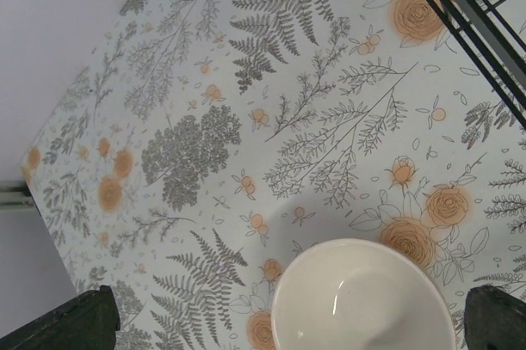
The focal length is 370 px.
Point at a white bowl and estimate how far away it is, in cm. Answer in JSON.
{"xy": [362, 311], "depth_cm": 27.7}
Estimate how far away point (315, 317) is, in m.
0.27
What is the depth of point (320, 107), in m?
0.31
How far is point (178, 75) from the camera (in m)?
0.38
